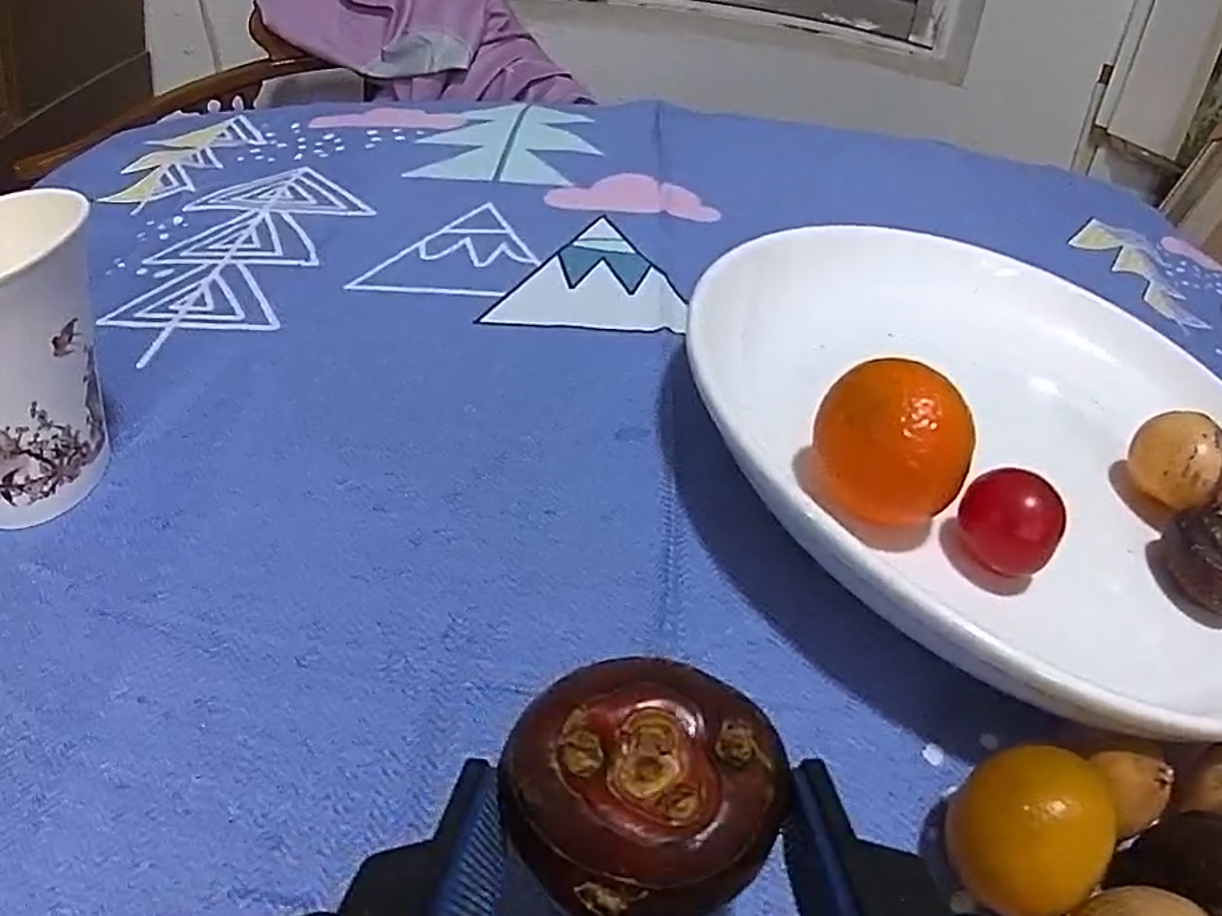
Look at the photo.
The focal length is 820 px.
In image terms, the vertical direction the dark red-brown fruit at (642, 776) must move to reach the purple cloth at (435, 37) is up.
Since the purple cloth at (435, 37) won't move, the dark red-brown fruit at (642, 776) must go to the left in the image to meet it.
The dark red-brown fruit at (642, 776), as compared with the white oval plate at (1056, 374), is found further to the left in the image.
